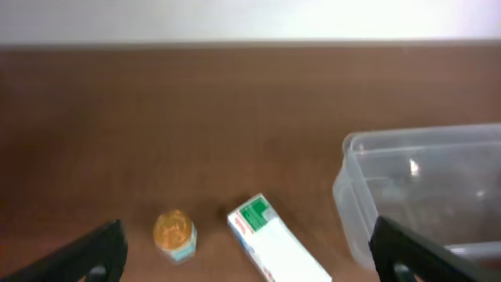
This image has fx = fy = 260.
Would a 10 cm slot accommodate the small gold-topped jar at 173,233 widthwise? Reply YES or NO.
YES
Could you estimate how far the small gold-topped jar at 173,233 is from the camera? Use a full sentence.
In this image, the depth of the small gold-topped jar at 173,233 is roughly 10.4 in.
